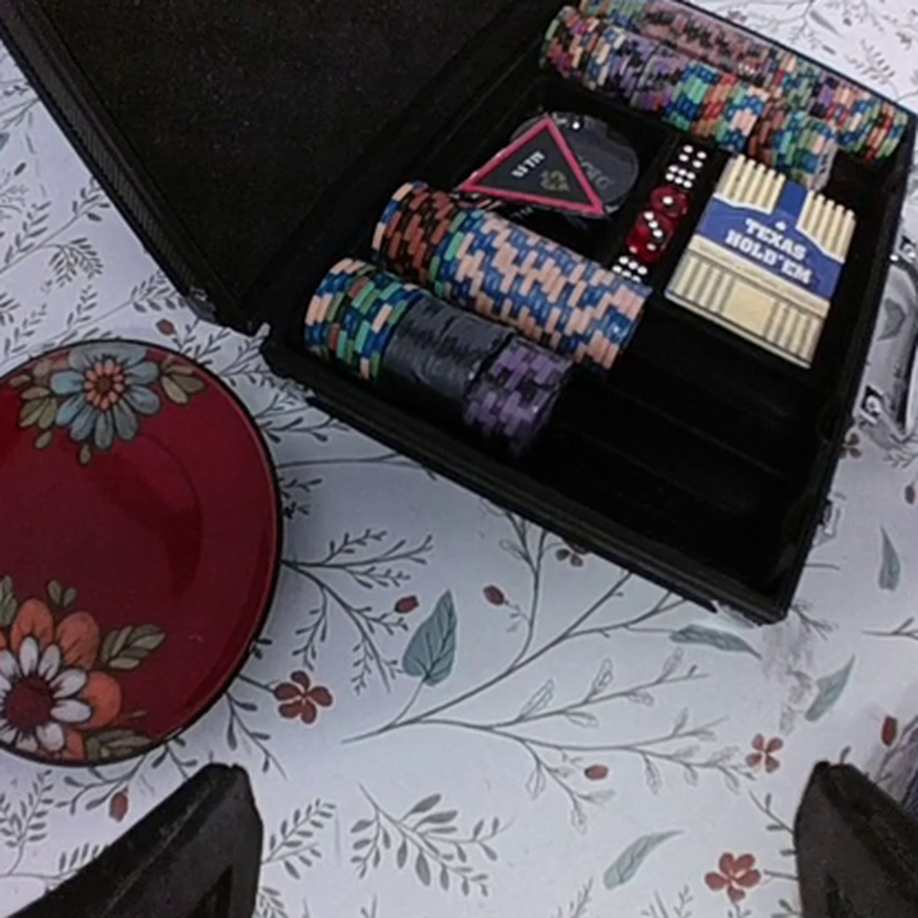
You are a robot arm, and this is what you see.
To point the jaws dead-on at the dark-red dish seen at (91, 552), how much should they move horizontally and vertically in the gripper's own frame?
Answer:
15.9 centimeters to the left and 5.7 centimeters down.
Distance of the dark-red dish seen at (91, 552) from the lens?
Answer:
24.0 centimeters.
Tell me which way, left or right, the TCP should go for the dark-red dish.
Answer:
Left.
